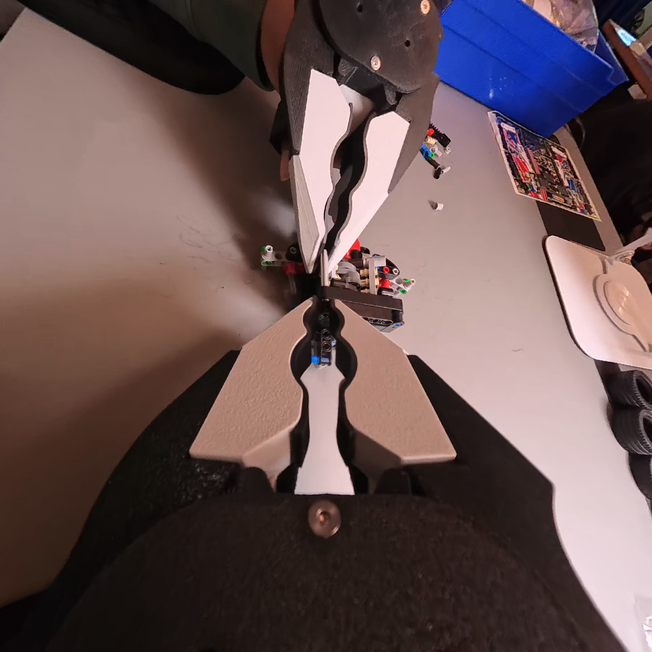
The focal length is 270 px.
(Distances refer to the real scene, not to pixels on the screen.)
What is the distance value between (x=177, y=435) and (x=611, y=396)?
1.376 ft

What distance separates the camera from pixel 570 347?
0.994 feet

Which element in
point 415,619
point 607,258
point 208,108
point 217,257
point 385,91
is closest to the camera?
point 415,619

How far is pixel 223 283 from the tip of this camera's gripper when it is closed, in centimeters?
7.9

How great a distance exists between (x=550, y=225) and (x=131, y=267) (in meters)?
0.49

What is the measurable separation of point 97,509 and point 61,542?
114 millimetres

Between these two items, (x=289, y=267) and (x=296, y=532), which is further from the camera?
(x=289, y=267)

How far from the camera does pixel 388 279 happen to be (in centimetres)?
20.2

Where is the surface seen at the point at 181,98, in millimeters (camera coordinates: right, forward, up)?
(-119, 226, 188)

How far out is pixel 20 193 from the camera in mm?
161

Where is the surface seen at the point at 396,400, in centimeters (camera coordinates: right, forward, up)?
(2.0, 7.7, -2.1)

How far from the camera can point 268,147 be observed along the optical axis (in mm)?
243

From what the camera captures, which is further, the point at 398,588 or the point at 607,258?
the point at 607,258

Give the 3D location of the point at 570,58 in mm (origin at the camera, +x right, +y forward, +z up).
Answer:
(328, 367, 359)

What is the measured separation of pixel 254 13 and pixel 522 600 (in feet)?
0.96

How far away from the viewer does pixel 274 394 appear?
7.9cm

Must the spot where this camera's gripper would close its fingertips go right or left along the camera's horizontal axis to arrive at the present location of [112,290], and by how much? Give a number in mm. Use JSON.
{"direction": "left", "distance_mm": 126}

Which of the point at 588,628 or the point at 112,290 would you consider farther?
the point at 112,290

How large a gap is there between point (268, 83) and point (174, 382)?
0.759 feet

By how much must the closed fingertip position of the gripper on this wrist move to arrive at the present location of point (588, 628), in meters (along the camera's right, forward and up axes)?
(0.039, -0.112, -0.059)

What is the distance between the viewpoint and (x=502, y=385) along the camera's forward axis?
0.25m

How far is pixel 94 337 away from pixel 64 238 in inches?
2.54

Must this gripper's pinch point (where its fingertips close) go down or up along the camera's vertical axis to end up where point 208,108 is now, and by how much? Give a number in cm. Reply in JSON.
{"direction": "up", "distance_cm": 17.1}

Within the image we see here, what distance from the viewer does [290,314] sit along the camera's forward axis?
0.381 ft

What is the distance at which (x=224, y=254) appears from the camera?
19.4 centimetres

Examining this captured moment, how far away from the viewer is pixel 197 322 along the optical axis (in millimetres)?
172

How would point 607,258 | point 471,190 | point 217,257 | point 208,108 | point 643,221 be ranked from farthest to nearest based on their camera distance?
point 643,221 > point 607,258 > point 471,190 > point 208,108 > point 217,257
